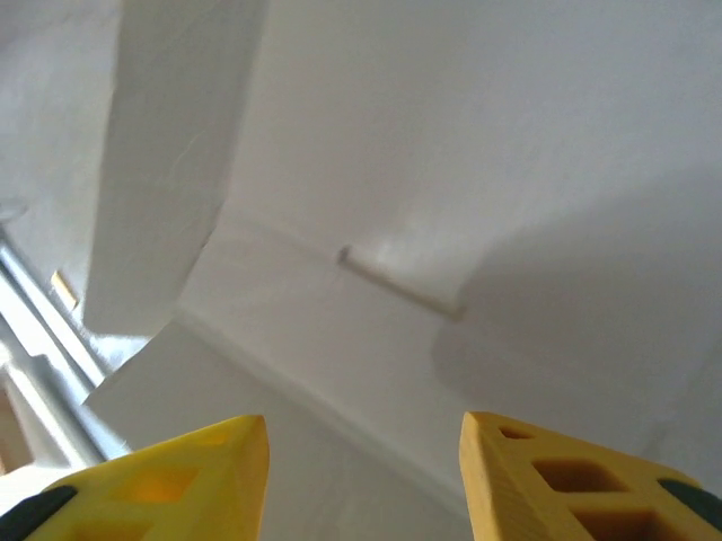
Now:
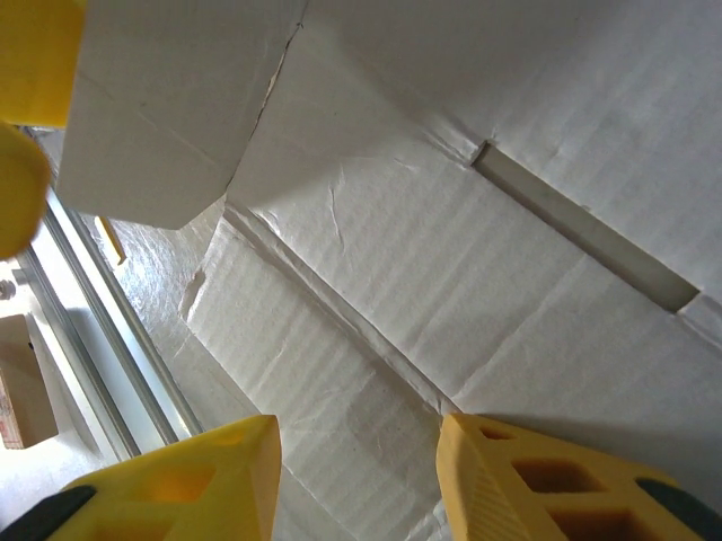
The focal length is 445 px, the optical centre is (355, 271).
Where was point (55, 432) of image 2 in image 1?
[30, 458]
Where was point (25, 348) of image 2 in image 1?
[0, 394]
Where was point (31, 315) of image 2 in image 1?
[4, 365]
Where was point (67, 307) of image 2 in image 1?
[33, 355]
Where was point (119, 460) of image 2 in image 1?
[87, 466]
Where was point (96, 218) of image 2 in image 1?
[54, 276]
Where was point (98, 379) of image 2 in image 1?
[65, 402]
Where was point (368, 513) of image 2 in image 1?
hidden
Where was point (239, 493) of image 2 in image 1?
on the gripper
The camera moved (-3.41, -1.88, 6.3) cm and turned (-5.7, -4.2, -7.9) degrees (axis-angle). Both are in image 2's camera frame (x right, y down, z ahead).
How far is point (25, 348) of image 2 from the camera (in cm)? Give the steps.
In image 1: (0, 394)
Lens distortion: small
Corrected for the turn = (0, 394) rotated by (5.7, 4.2, 7.9) degrees = (46, 298)
Disparity in y = 298 - 348 = -50 px
Pixels from centre = 298 - 271 = 27 px
Depth = (focal length * move down - pixels from centre * move ahead) / disparity = (445 * (-1.88) - 27 * 6.3) / (-50) = (-836.6 - 170.1) / (-50) = -1006.7 / (-50) = 20.1 cm
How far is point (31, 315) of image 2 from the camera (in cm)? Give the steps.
In image 1: (4, 365)
Lens distortion: small
Corrected for the turn = (4, 365) rotated by (5.7, 4.2, 7.9) degrees = (51, 272)
Disparity in y = 272 - 315 = -43 px
Pixels from centre = 272 - 271 = 1 px
Depth = (focal length * move down - pixels from centre * move ahead) / disparity = (445 * (-1.88) - 1 * 6.3) / (-43) = (-836.6 - 6.3) / (-43) = -842.9 / (-43) = 19.6 cm
